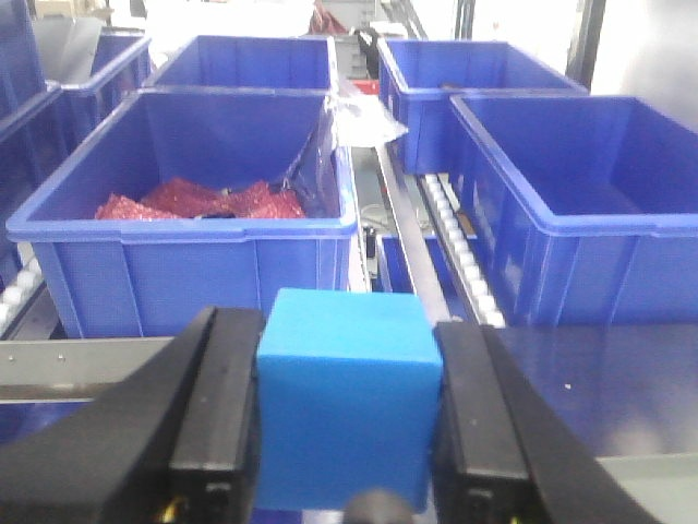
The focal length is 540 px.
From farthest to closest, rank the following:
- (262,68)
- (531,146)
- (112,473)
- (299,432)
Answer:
1. (262,68)
2. (531,146)
3. (299,432)
4. (112,473)

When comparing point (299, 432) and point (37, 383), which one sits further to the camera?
point (37, 383)

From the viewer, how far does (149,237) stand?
53.4cm

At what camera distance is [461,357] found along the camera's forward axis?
10.0 cm

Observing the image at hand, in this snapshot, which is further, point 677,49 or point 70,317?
point 677,49

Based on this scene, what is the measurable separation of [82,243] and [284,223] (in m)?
0.200

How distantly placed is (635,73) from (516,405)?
1271mm

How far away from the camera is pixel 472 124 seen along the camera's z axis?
0.820 m

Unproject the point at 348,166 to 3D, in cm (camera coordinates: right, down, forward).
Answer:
(1.7, -9.0, 66.9)

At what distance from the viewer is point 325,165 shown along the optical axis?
2.508ft

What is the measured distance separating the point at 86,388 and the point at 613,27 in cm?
123.3

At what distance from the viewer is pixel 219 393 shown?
8.9cm

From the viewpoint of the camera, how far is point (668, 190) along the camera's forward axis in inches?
34.04

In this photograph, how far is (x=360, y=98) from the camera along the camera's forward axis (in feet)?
2.778

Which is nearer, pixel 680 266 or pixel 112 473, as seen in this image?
pixel 112 473

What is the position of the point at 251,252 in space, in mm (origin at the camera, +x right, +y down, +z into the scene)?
(-86, 14, 564)

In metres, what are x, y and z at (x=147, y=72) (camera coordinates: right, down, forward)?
(-0.436, -0.391, 1.285)

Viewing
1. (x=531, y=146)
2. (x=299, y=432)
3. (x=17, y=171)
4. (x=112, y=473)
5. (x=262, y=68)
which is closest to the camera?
(x=112, y=473)

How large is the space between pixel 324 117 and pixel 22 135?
43.9 centimetres

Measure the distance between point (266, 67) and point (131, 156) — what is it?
59.9 cm

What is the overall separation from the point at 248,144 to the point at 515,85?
669 mm

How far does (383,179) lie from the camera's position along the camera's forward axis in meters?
1.001

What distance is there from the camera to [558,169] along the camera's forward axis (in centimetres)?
101.8
